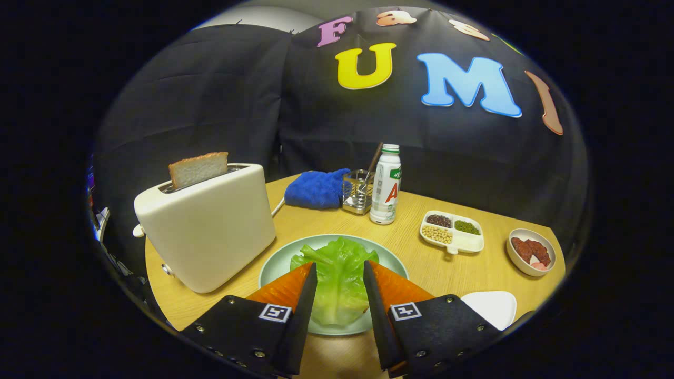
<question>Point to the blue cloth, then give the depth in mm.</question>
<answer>(316, 188), 458 mm</answer>
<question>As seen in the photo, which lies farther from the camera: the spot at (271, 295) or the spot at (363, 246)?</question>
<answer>the spot at (363, 246)</answer>
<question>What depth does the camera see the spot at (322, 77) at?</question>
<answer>666 mm</answer>
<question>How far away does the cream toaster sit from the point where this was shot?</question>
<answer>158 mm</answer>
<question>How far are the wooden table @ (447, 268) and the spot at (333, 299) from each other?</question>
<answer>206 mm</answer>
